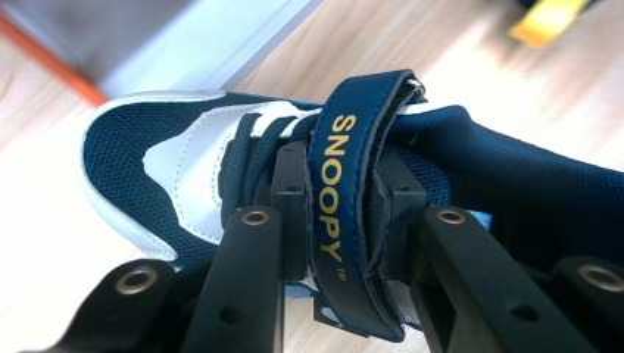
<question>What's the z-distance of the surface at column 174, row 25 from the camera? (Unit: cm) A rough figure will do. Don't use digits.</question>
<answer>Twenty centimetres</answer>
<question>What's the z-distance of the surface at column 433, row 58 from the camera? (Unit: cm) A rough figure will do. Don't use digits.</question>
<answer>Twenty-one centimetres</answer>
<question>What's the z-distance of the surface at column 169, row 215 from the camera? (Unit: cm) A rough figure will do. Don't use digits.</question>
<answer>Twelve centimetres</answer>
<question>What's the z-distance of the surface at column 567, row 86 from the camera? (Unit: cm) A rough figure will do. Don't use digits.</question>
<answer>Twenty-one centimetres</answer>
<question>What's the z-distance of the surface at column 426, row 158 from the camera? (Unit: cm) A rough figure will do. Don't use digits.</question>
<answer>Eleven centimetres</answer>
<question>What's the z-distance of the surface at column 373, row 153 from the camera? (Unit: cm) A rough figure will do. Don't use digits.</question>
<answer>Nine centimetres</answer>
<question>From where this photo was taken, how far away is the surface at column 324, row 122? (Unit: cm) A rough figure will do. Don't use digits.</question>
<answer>Nine centimetres</answer>
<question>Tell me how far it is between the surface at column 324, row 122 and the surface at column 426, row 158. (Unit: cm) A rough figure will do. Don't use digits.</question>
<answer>Four centimetres</answer>
